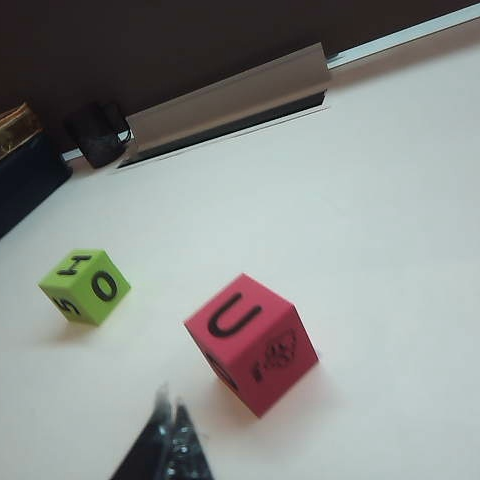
Should a person facing the camera turn left to look at the lime green block at (85, 285)? Answer in JSON.
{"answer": "no"}
To slide the pinkish-red block at (250, 334) toward the lime green block at (85, 285), which way do I push it, left or right, from the camera's view? Answer in JSON.
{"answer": "left"}
